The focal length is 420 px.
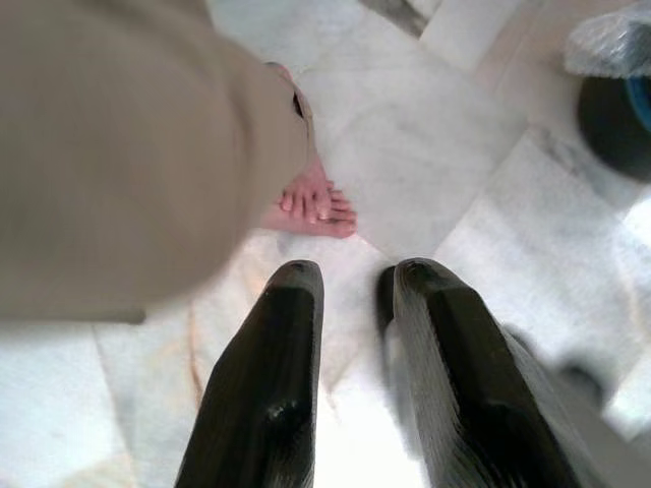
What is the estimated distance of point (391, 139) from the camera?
65.8cm

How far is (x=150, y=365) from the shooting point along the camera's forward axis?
0.64 m

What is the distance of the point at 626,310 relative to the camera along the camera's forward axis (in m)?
0.60

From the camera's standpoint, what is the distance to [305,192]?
602 mm

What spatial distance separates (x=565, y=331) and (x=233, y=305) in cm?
49.4

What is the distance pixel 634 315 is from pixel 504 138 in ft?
1.06

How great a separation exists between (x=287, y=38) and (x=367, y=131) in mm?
215

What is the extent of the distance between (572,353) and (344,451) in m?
0.36

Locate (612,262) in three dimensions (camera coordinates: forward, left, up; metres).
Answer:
(0.615, -0.419, -0.022)

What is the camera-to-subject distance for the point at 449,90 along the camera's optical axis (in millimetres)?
664

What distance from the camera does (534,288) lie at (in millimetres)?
616

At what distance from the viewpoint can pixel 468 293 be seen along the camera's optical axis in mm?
76

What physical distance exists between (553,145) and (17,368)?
0.92 m

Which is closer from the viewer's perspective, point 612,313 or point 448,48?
point 612,313

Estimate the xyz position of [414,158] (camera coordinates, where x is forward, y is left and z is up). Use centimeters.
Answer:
(65.2, -13.2, 14.1)

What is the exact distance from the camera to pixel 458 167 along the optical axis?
0.65 metres

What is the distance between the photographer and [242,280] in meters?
0.64

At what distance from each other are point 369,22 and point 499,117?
0.27 m

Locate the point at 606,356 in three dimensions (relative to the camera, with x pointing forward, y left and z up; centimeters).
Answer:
(59.8, -39.8, -15.6)
